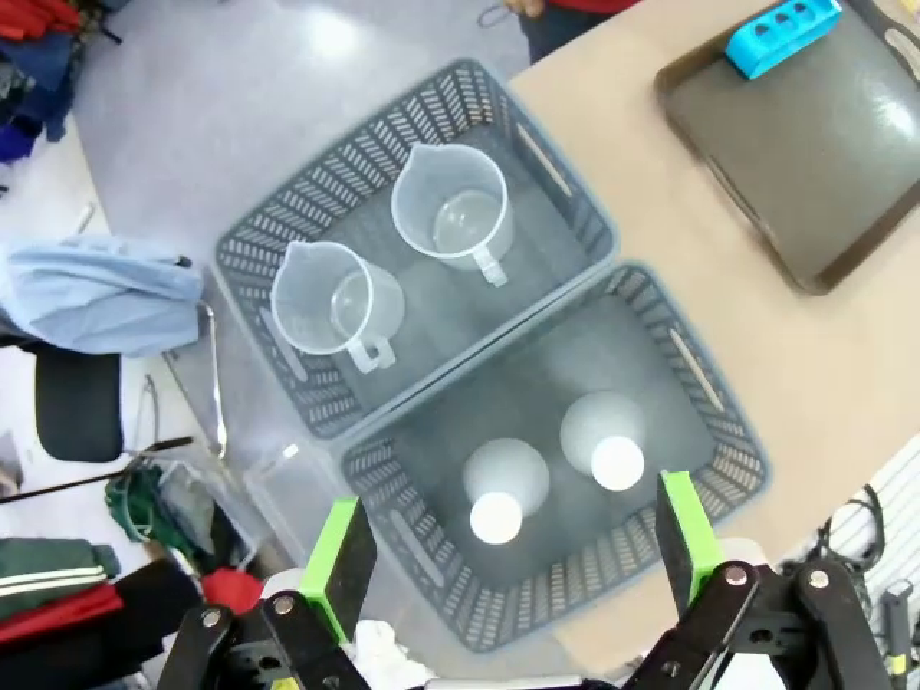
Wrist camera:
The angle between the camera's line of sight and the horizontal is 80°.
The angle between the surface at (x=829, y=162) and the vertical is 89°.
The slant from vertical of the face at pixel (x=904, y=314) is 90°.
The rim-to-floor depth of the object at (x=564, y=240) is 12 centimeters.
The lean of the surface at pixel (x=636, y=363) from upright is 89°.
